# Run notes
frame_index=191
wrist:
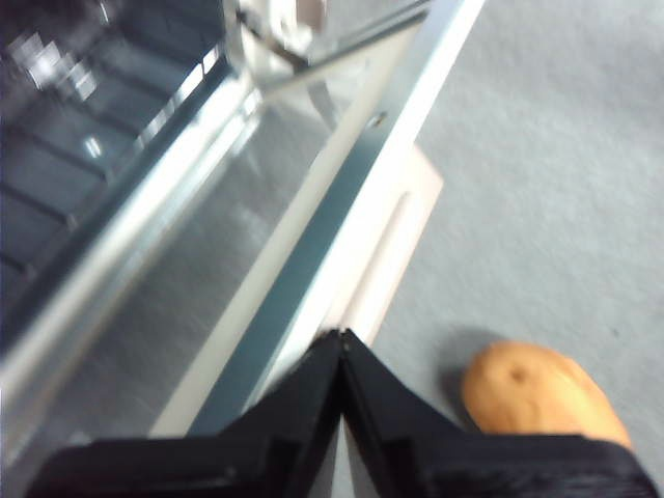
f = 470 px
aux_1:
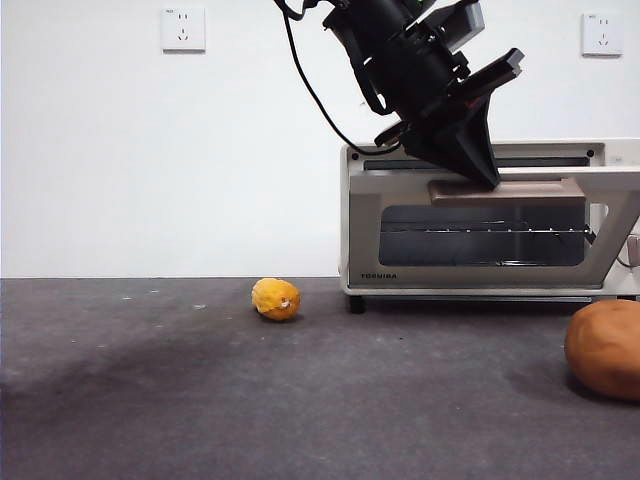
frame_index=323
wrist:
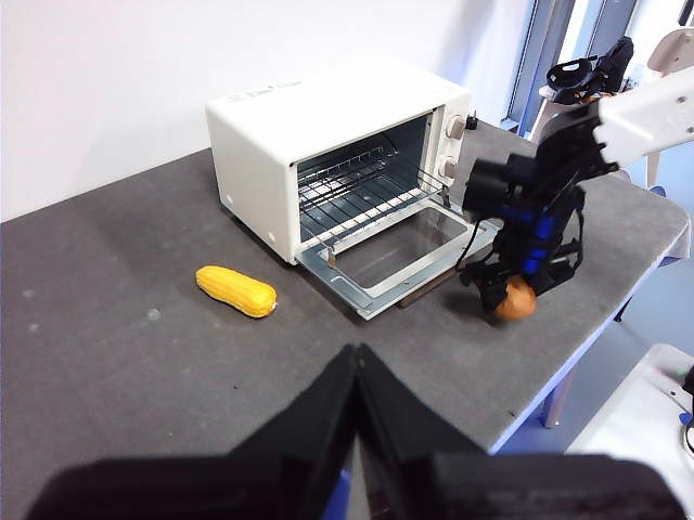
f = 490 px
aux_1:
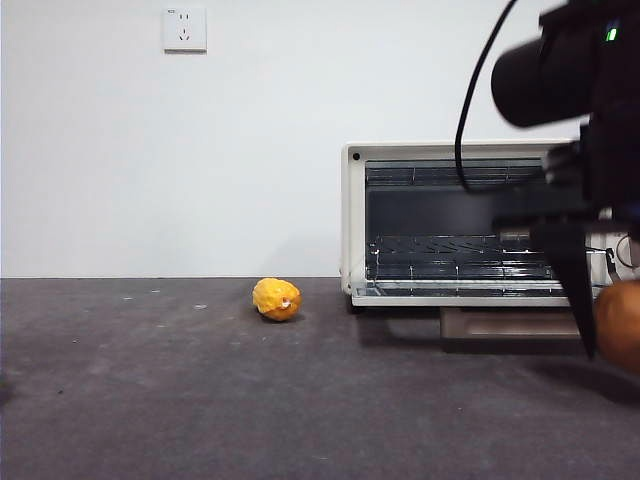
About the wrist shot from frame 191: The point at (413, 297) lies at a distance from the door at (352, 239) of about 17.1 centimeters.
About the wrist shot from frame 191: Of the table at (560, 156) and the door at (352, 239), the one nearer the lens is the door.
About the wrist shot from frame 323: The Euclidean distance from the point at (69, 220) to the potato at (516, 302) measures 70.6 centimeters.
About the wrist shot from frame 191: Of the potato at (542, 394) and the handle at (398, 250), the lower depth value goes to the handle.
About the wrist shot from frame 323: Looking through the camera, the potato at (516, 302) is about 62.1 centimeters away.
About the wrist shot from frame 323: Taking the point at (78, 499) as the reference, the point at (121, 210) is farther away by 78.1 centimeters.
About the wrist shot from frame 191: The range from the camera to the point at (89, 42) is 30.4 centimeters.
